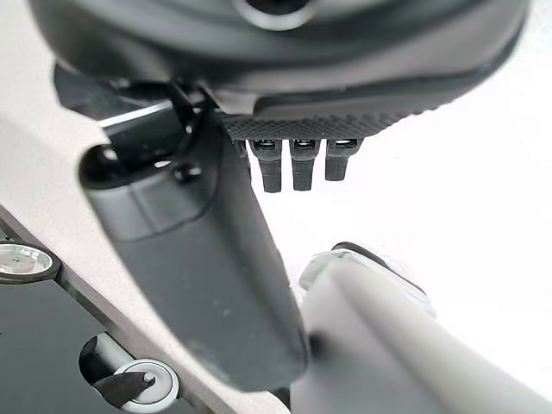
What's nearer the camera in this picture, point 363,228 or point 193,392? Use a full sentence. When point 363,228 and point 193,392 are compared by distance to the camera, the closer is point 363,228.
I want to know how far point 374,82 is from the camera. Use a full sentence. Point 374,82 appears at a camera distance of 2.4 in.
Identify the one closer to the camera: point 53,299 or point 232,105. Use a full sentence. In the depth comparison of point 53,299 and point 232,105, the closer one is point 232,105.
